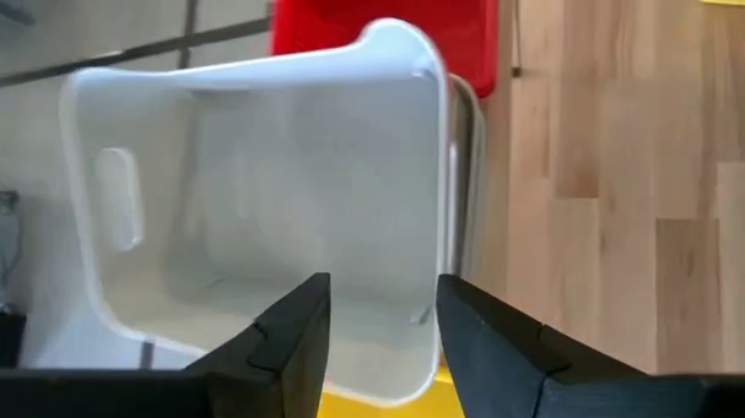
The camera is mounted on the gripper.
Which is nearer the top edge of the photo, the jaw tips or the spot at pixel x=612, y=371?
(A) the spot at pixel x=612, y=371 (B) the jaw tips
B

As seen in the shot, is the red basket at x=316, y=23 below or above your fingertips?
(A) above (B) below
A

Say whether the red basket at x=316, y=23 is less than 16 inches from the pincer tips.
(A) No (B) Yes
B

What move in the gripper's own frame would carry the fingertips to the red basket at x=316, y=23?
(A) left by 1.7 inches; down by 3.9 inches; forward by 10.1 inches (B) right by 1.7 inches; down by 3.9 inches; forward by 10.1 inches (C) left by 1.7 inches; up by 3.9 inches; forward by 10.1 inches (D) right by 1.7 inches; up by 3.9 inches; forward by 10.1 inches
C

